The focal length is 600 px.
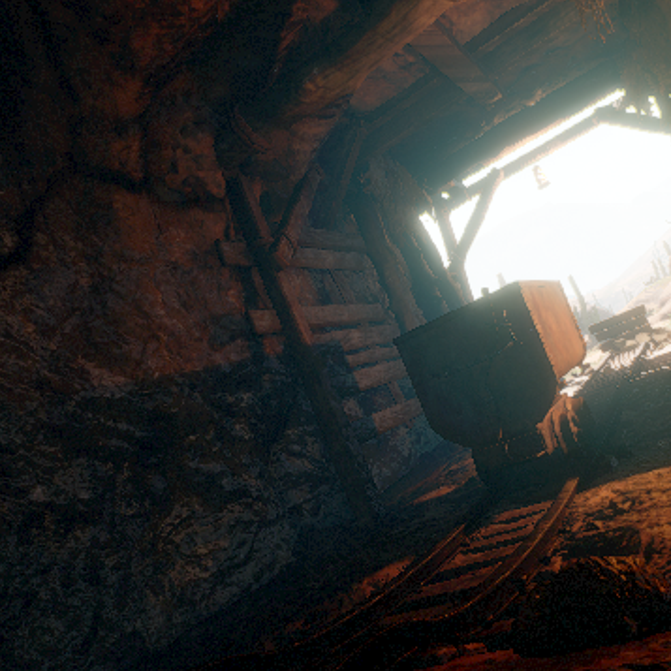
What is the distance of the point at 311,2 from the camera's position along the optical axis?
5642 millimetres

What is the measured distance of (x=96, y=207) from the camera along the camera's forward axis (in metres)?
5.16

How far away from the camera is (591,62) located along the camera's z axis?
8.43 meters

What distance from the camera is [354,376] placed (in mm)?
6765

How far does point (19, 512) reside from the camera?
156 inches

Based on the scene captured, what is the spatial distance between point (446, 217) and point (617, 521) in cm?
1042

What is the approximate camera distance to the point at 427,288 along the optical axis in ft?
32.8

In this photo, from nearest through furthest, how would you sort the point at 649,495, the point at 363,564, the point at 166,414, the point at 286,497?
the point at 649,495
the point at 363,564
the point at 166,414
the point at 286,497

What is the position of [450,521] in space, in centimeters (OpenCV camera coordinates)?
(85, 138, 426)

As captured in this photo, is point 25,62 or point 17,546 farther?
point 25,62

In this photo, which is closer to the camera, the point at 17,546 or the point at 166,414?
the point at 17,546

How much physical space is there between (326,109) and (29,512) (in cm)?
482

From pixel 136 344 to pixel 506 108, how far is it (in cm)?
645

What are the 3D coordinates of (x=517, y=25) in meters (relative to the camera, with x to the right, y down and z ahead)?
(1.96, -3.25, 6.60)

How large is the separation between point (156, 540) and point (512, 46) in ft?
20.7

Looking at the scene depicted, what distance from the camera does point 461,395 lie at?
13.8 ft

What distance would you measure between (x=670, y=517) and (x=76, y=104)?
4.89 metres

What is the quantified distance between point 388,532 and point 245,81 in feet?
13.7

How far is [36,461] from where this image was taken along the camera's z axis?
4226 mm

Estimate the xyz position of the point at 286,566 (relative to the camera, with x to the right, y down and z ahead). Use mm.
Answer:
(-454, 2217, 5597)

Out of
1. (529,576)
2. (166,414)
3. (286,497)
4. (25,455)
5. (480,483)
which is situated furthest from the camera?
(286,497)

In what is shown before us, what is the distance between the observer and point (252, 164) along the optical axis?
19.7 feet

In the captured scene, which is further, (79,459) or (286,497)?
(286,497)
